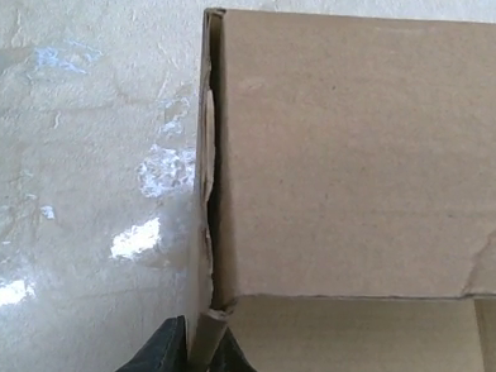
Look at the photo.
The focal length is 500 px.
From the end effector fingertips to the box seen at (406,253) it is 8.1 centimetres.
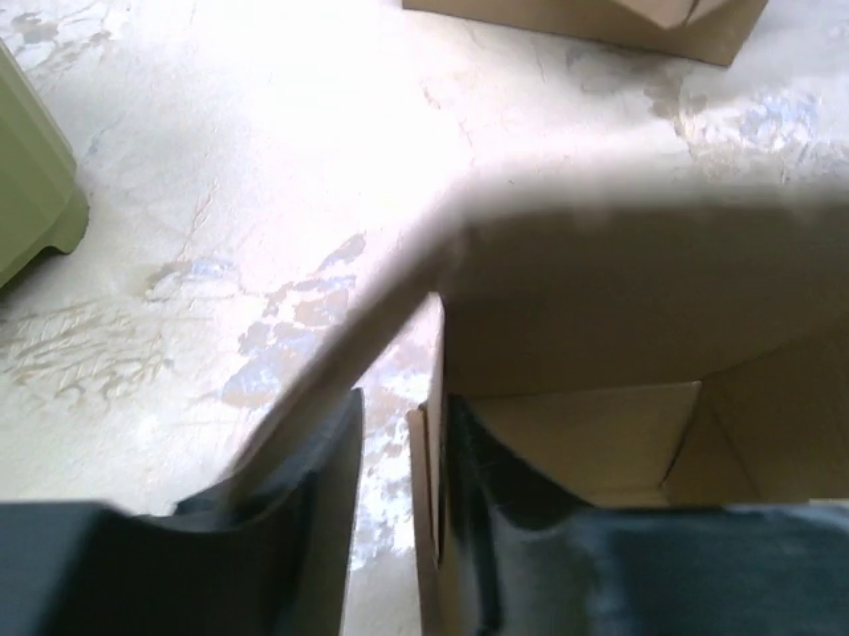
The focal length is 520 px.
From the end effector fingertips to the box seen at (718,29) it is 37.8 centimetres.
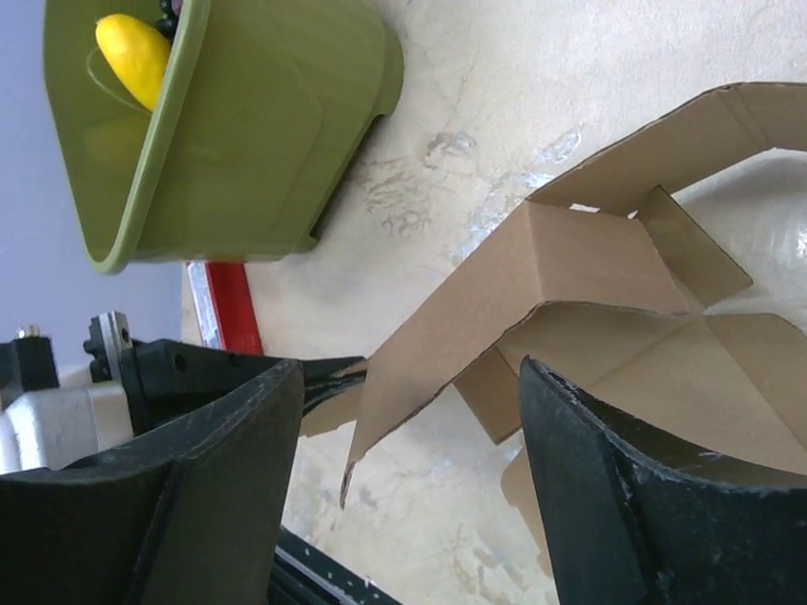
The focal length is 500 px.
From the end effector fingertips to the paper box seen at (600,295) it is 6.5 centimetres.
